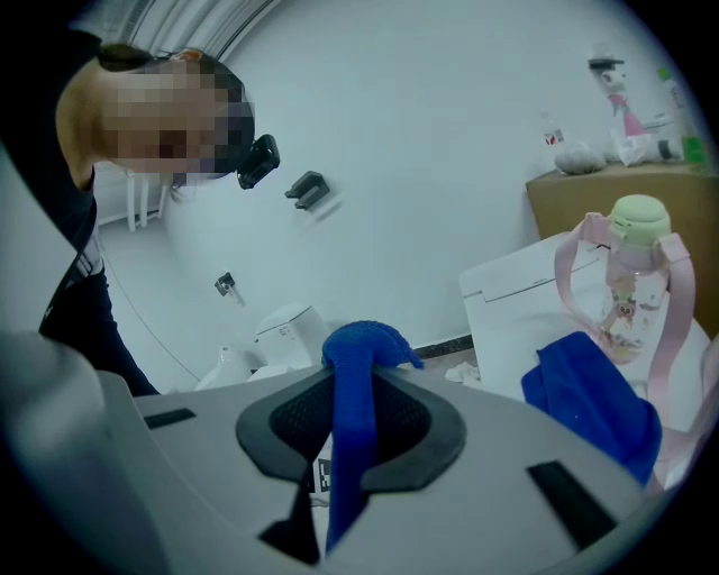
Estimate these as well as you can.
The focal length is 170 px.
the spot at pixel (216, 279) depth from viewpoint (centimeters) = 136
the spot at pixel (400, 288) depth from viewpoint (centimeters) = 78
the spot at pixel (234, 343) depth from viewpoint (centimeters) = 175
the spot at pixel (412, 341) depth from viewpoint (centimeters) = 87
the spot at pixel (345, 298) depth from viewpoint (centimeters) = 91
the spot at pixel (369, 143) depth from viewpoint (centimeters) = 57
